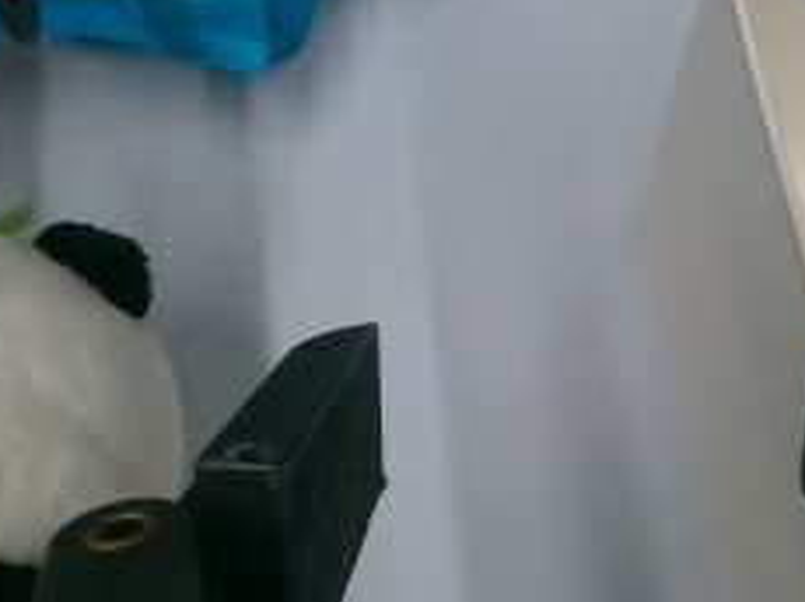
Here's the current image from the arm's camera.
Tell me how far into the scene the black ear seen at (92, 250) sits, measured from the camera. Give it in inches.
8.5
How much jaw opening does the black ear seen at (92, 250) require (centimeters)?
1.6
